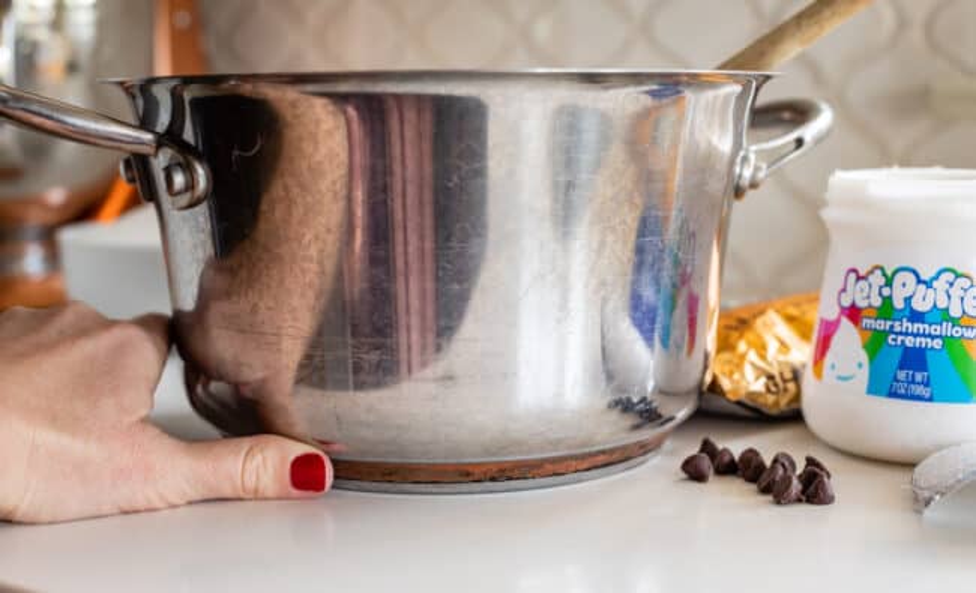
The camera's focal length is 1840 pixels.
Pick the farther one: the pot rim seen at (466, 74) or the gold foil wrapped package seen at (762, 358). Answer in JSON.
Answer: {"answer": "gold foil wrapped package"}
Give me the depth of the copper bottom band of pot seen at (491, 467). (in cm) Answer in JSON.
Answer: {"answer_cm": 60.0}
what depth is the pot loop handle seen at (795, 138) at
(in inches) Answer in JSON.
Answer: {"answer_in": 26.3}
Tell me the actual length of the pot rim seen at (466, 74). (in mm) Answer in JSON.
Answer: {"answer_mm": 200}
